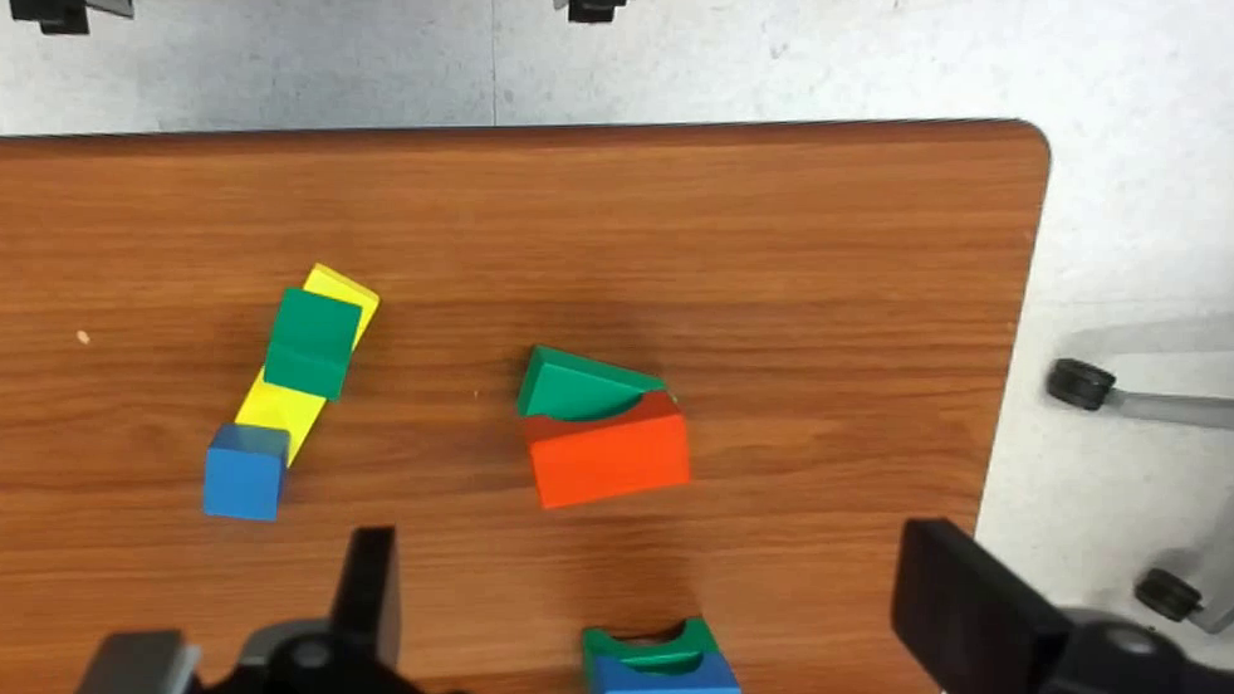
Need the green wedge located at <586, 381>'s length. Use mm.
47 mm
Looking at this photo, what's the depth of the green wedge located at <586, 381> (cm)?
38.4 cm
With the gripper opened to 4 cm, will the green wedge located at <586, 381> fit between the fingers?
yes
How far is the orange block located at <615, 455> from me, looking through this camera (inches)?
14.8 in
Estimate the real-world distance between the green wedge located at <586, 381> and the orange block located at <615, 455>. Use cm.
3.4 cm
